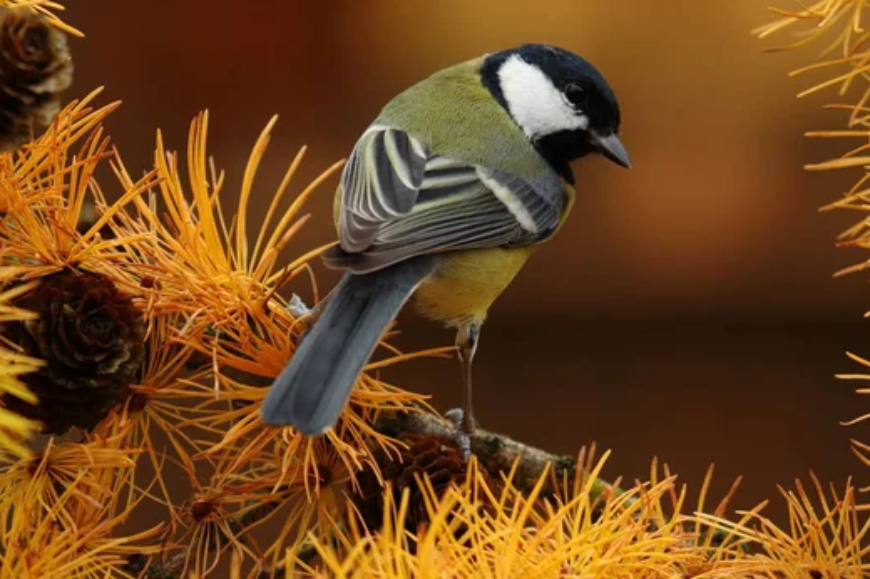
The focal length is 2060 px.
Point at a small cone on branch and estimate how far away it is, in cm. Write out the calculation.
Position in the image: (77, 348)
Opposite edges: (66, 430), (87, 273)
Size in pixels = sqrt((87 - 66)**2 + (430 - 273)**2) = 158 px
Physical size ~ 2.6 cm
Distance from the camera = focal length * physical size / size in pixels = 2060 * 2.6 / 158 = 33.9 cm
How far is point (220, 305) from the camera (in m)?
0.360
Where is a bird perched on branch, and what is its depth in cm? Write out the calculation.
Position in the image: (445, 213)
Opposite edges: (278, 424), (573, 56)
Size in pixels = sqrt((573 - 278)**2 + (424 - 56)**2) = 472 px
Physical size ~ 11.2 cm
Distance from the camera = focal length * physical size / size in pixels = 2060 * 11.2 / 472 = 48.9 cm
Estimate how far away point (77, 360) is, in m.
0.339
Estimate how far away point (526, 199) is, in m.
0.506
